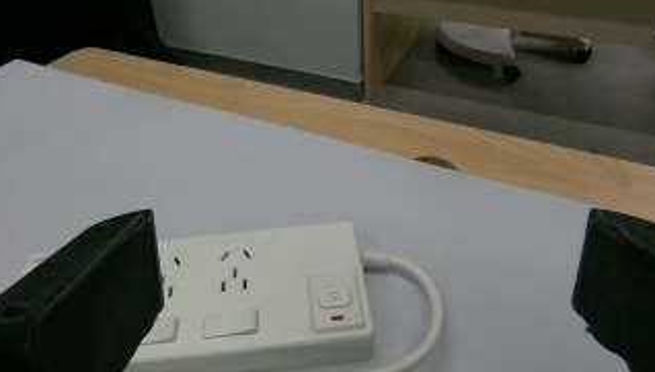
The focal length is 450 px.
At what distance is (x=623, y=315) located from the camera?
0.262 feet

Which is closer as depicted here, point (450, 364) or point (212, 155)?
point (450, 364)

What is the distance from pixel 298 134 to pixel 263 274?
0.182 metres

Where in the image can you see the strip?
(253, 296)

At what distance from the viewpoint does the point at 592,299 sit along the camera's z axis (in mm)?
87

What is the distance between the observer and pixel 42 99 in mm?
499

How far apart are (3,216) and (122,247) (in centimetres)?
35.6

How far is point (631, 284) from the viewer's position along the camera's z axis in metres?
0.078

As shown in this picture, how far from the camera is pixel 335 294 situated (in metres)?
0.249

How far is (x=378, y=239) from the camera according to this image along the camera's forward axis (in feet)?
1.030

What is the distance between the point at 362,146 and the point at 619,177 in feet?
0.722

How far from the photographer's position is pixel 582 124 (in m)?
1.469

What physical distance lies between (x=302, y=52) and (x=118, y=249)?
1622 millimetres

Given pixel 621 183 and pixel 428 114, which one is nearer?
pixel 621 183

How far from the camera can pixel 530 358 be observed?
0.792 feet

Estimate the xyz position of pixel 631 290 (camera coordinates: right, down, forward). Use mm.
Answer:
(54, 18, 78)

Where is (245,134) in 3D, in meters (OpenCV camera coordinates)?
(-0.077, -0.048, 0.423)

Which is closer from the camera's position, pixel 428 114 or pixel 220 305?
pixel 220 305
